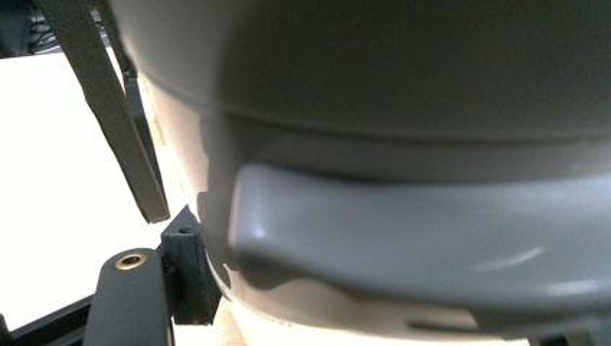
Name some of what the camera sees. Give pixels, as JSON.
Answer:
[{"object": "container", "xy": [404, 179]}]

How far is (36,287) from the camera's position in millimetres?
194

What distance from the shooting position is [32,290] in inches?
7.61
